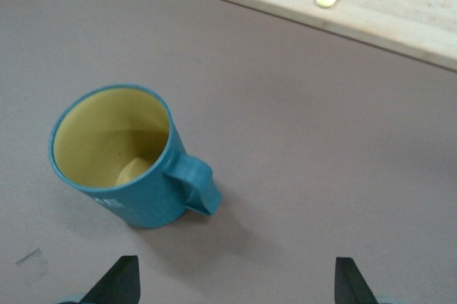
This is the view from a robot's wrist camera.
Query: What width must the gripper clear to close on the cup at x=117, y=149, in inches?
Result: 2.6 inches
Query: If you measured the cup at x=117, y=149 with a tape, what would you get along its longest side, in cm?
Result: 11.7 centimetres
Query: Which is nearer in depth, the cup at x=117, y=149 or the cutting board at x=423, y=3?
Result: the cup
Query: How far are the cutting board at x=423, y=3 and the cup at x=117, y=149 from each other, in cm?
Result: 37.2 centimetres
